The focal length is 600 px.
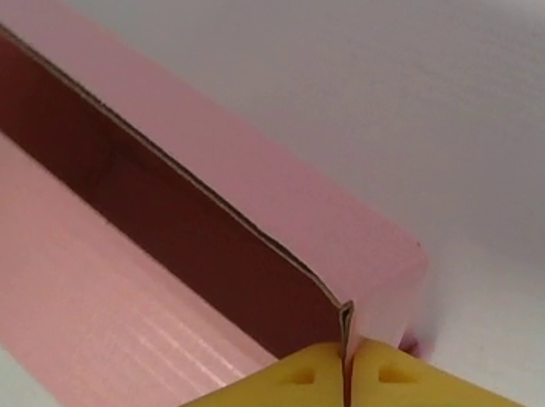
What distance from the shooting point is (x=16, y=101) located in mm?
173

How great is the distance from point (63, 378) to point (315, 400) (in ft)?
0.255

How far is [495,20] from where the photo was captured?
20.8 cm

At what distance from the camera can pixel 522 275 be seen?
19.2 cm

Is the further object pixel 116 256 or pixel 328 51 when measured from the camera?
pixel 328 51

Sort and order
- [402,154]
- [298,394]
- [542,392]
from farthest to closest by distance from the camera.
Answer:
[402,154]
[542,392]
[298,394]

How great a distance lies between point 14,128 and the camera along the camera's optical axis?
173 mm

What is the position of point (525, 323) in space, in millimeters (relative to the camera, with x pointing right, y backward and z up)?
(82, -189, -39)

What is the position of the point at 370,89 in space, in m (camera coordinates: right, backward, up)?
(0.037, -0.221, 0.043)

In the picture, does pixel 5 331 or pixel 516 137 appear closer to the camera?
pixel 5 331

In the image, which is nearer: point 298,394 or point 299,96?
point 298,394

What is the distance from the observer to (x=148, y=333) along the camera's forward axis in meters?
0.124

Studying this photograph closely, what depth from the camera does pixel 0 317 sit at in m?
0.140

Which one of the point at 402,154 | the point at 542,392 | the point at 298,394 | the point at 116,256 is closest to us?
the point at 298,394

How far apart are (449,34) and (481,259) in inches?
3.32

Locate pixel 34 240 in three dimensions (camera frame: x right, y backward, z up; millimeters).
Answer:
(-51, -136, -8)

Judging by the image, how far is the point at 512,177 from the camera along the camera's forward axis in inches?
7.80

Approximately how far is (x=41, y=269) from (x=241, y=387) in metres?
0.073

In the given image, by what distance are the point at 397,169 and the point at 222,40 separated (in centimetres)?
9.2

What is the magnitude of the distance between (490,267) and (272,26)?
0.126 m

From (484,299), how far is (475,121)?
62 mm

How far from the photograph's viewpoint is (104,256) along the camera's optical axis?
0.129m

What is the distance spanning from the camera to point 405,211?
0.209 metres
